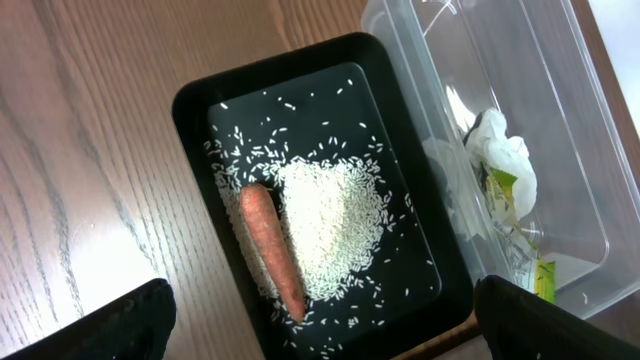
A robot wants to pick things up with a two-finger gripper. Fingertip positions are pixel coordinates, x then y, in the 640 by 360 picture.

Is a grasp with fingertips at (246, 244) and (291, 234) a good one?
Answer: Yes

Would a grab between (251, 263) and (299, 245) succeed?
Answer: Yes

